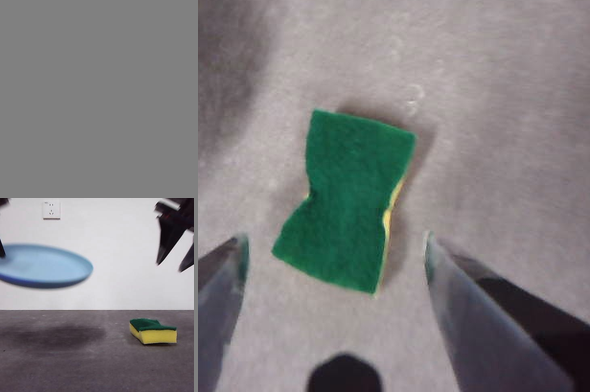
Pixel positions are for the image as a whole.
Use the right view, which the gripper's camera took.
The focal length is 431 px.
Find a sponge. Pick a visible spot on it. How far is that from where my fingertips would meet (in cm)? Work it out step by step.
Where the fingertips would meet: at (337, 244), depth: about 13.4 cm
Sponge: at (349, 201), depth: about 26.5 cm
Ahead = object depth - fingertip depth = 26.5 - 13.4 = 13.1 cm
Right of the fingertips: about 0.7 cm
Down from the fingertips: about -0.1 cm
Straight-line distance = sqrt(ahead^2 + right^2 + down^2) = sqrt(13.1^2 + 0.7^2 + (-0.1)^2) = 13.1 cm
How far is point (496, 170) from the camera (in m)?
0.28
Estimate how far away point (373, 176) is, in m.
0.27
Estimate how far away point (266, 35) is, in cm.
33.0
